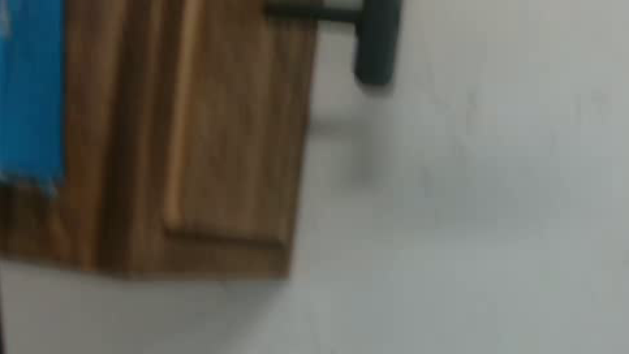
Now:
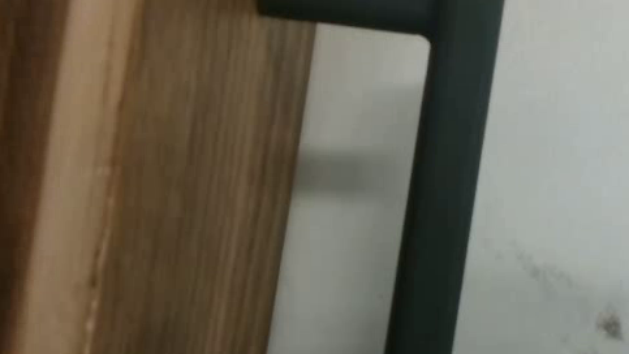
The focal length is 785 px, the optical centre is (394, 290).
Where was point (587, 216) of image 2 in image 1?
out of view
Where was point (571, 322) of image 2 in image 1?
out of view
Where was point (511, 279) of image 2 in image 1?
out of view
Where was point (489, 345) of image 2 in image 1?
out of view
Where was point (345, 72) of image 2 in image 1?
out of view
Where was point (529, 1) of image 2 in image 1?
out of view
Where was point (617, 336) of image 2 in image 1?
out of view
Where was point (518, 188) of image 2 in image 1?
out of view
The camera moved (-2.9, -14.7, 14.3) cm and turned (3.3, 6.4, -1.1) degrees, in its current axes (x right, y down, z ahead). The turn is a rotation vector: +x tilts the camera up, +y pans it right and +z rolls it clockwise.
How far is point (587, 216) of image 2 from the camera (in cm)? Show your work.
Same point in image 1: out of view, so can't triangulate
Depth by eye ≈ 23.8 cm
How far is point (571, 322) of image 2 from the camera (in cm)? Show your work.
Same point in image 1: out of view, so can't triangulate
Depth by eye ≈ 23.7 cm
